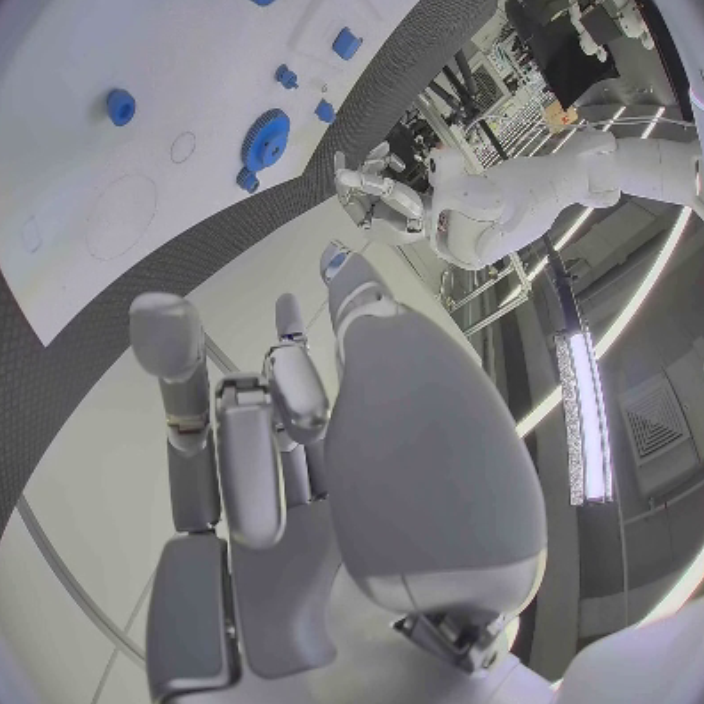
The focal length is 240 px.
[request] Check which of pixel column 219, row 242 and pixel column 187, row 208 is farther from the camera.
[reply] pixel column 219, row 242
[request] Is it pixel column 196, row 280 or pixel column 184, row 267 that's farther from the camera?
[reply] pixel column 196, row 280
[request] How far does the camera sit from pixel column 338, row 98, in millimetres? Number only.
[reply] 270
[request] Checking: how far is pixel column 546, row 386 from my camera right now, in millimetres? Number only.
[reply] 2078
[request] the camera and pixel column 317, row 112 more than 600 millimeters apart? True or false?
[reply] false
